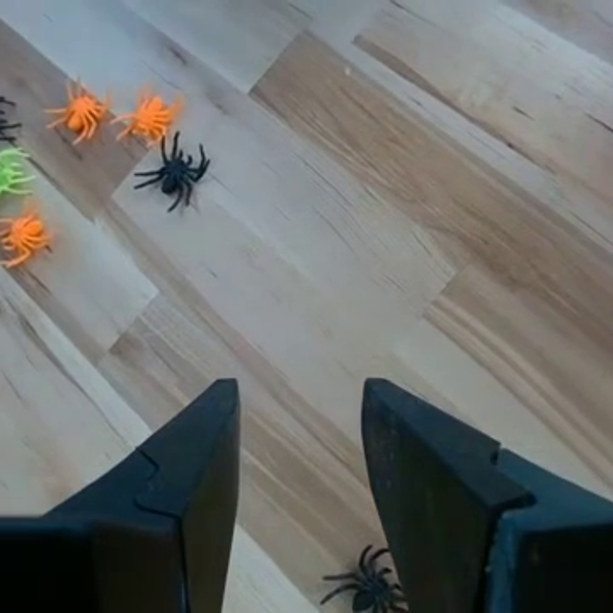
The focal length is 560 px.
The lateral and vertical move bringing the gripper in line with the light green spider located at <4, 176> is 134 mm to the left and 22 mm up.
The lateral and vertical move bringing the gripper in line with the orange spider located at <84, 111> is 93 mm to the left and 52 mm up.
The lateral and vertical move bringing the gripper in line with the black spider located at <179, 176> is 45 mm to the left and 25 mm up.
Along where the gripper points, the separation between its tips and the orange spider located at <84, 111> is 181 mm.
